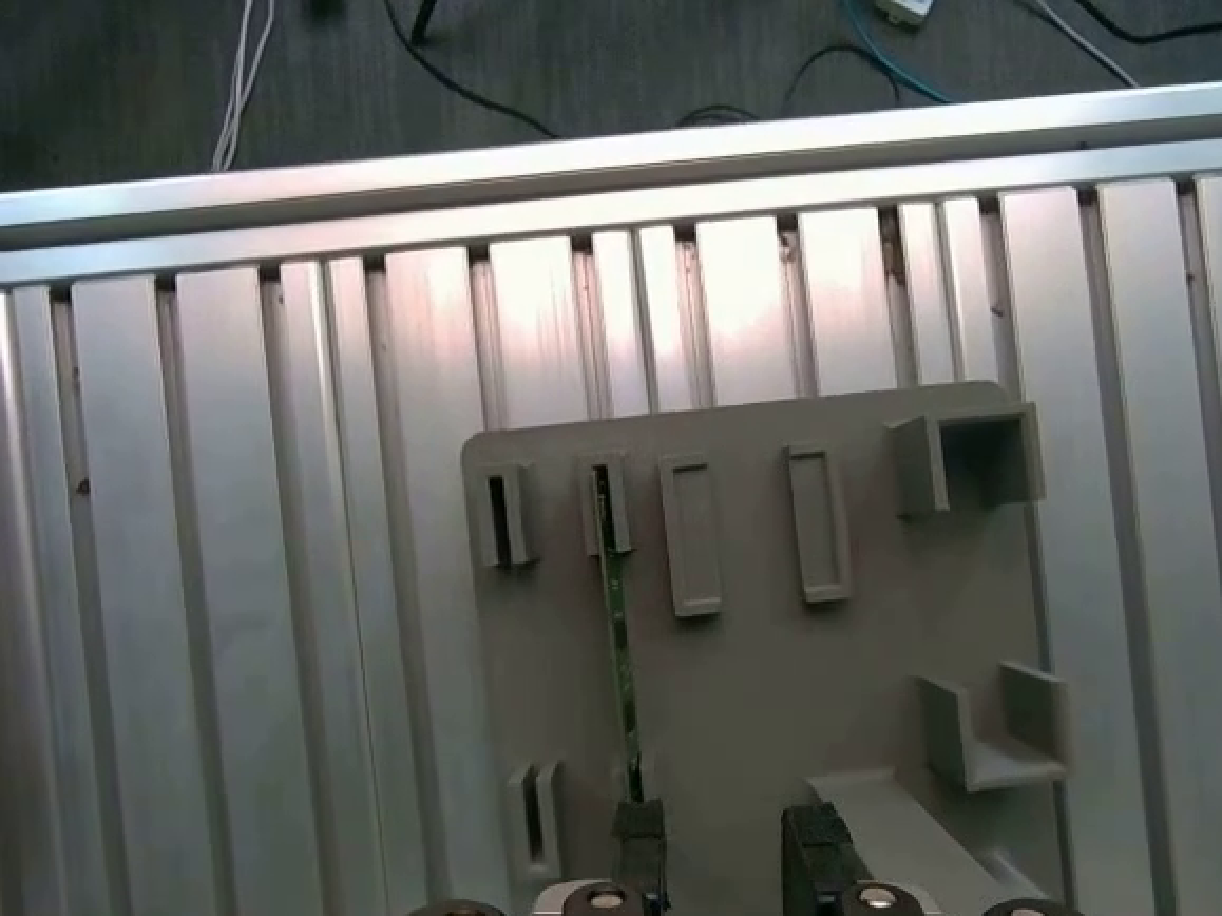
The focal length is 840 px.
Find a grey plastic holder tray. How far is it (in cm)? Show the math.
Position in the image: (828, 554)
Endpoints: (493, 723), (1035, 667)
Apparent size = √((1035 - 493)² + (723 - 667)²) = 545 px
Actual size ≈ 20.4 cm
Depth = focal length × actual size / apparent size = 840 × 20.4 / 545 = 31.4 cm
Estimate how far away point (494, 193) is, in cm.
32.2
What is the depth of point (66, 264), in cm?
31.4
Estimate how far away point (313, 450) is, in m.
0.317
